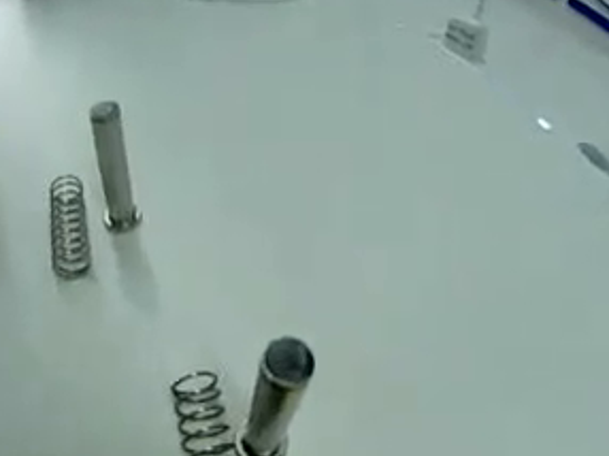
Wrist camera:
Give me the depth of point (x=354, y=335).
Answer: The camera depth at point (x=354, y=335) is 16.6 centimetres.
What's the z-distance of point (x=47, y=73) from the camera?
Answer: Point (x=47, y=73) lies at roughly 28.4 centimetres from the camera.
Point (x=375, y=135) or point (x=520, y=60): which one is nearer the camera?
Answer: Of point (x=375, y=135) and point (x=520, y=60), the lower depth value goes to point (x=375, y=135).
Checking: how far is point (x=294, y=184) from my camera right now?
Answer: Measured from the camera, point (x=294, y=184) is 22.2 centimetres away.
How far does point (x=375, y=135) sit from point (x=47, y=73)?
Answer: Going straight from point (x=47, y=73) to point (x=375, y=135) covers 23.9 centimetres.
